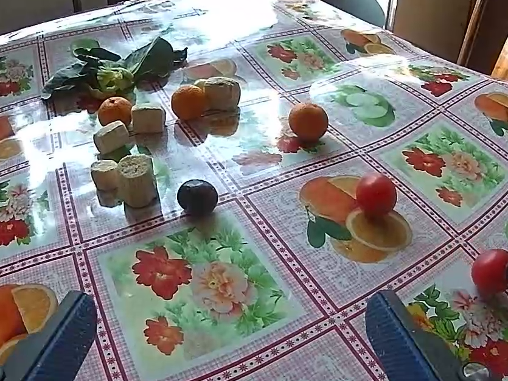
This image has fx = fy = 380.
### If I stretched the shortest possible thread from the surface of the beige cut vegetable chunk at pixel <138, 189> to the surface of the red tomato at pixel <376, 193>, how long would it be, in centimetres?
14.5

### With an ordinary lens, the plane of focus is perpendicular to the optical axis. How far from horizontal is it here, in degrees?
48

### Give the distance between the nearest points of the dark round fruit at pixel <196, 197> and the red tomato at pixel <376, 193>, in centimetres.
9.9

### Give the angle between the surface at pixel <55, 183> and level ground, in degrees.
0

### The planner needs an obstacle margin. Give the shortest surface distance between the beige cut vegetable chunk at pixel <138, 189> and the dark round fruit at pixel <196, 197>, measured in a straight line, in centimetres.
1.9

